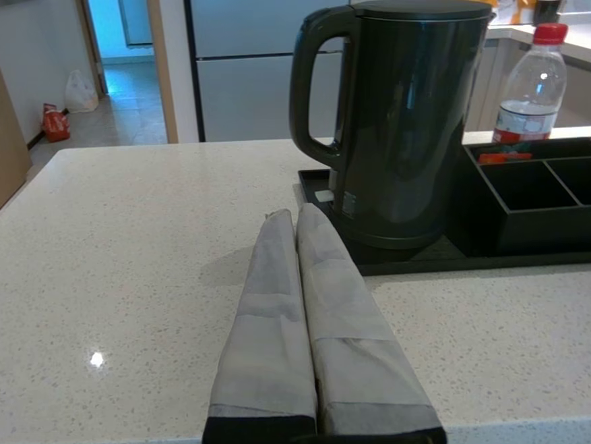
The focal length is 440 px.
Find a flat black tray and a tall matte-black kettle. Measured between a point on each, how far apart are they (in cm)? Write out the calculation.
Flat black tray: at (496, 260), depth ≈ 47.0 cm
Tall matte-black kettle: at (401, 122), depth ≈ 43.3 cm
Offset across the image ≈ 17.9 cm
Depth offset = 47.0 − 43.3 = 3.7 cm
Straight-line distance = √(offset across the image² + depth offset²) = √(17.9² + 3.7²) = 18.3 cm
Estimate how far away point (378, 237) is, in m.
0.506
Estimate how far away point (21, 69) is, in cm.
334.8
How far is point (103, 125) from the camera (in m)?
3.971
